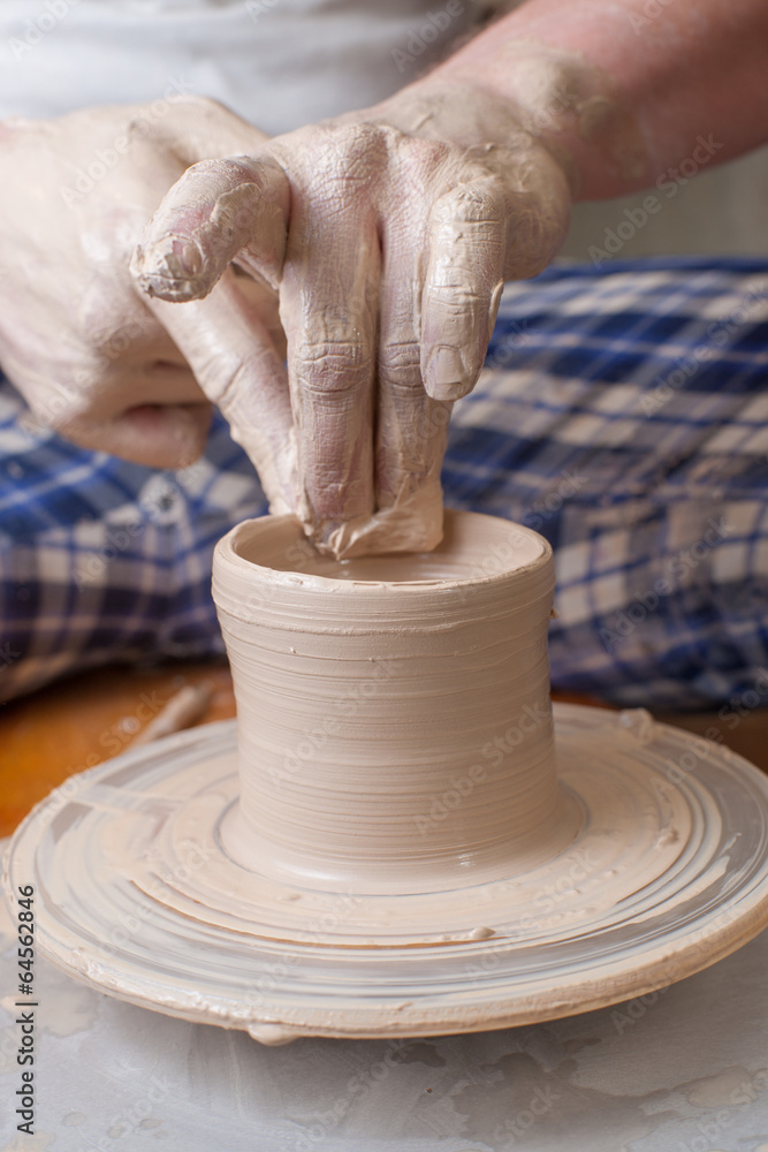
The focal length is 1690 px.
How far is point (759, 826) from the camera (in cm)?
48.9
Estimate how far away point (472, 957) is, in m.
0.431
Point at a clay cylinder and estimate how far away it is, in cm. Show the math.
Pixel: (389, 705)
Opposite edges: (372, 556), (410, 892)
Apparent size = √((410 − 372)² + (892 − 556)²) = 338 px
Physical size ≈ 9.3 cm
Distance from the camera = focal length × physical size ÷ apparent size = 1690 × 9.3 ÷ 338 = 46.5 cm
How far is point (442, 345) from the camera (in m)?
0.446
